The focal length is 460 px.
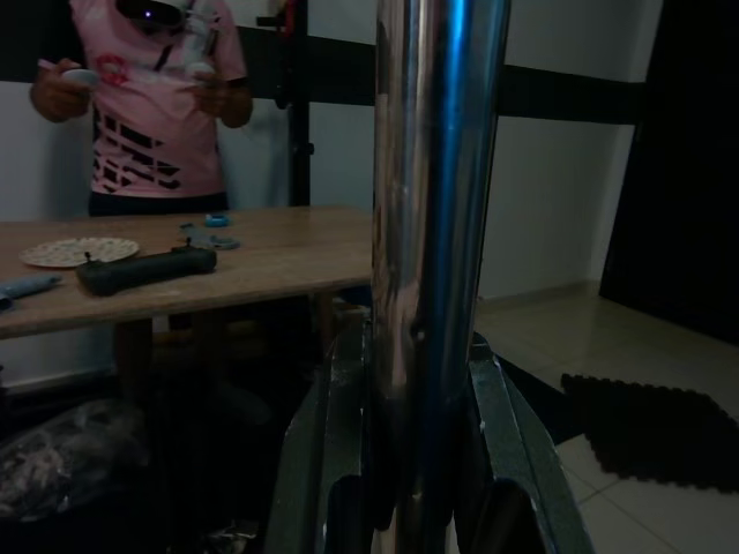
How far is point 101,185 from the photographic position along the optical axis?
1.018 meters

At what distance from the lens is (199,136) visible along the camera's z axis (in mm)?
1056

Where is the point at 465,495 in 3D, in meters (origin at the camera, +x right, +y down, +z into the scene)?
(0.015, 0.034, 0.074)

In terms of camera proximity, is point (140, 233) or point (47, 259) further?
point (140, 233)

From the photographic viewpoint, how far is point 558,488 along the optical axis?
0.204 ft

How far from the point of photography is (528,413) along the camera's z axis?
0.071m

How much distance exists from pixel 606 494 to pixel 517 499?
1319 millimetres

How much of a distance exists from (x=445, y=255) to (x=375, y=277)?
1.3cm

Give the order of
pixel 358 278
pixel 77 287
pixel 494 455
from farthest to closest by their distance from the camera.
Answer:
pixel 358 278 → pixel 77 287 → pixel 494 455

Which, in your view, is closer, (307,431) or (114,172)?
(307,431)

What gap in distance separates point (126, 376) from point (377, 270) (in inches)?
51.88

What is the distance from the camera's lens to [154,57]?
974mm

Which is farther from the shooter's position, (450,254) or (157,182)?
(157,182)

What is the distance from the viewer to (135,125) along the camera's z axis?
982mm

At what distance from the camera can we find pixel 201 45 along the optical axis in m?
1.017

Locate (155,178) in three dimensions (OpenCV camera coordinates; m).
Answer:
(-0.492, -0.236, 1.021)

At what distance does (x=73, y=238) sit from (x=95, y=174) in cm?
26.7

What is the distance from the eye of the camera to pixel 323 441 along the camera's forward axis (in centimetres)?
6.7

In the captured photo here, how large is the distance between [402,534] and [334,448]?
0.027 m

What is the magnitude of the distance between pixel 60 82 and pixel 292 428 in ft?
3.417

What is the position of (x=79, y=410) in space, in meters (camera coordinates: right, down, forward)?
(-0.700, 0.303, 1.075)

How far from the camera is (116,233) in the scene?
0.870 m

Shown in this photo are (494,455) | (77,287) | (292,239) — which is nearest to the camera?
(494,455)
